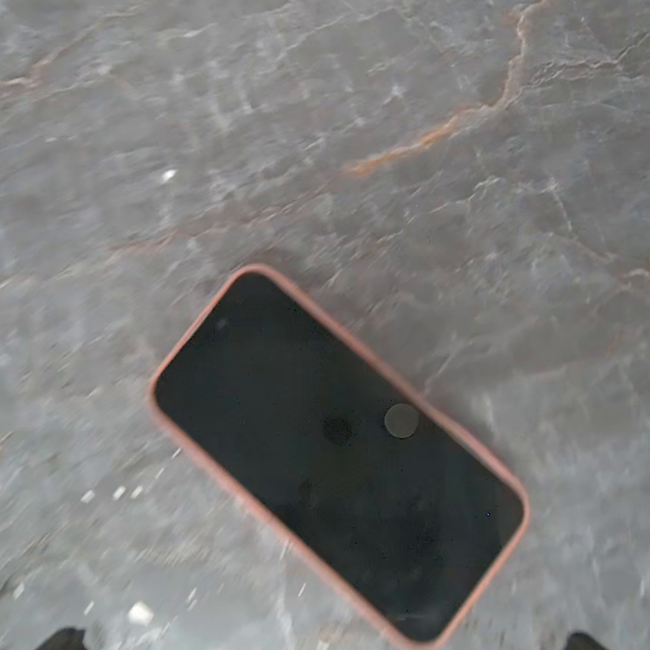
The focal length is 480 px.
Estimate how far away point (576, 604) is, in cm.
18.7
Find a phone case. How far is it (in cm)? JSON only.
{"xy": [418, 648], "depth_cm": 18.3}
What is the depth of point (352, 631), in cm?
18.9
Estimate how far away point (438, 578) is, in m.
0.180
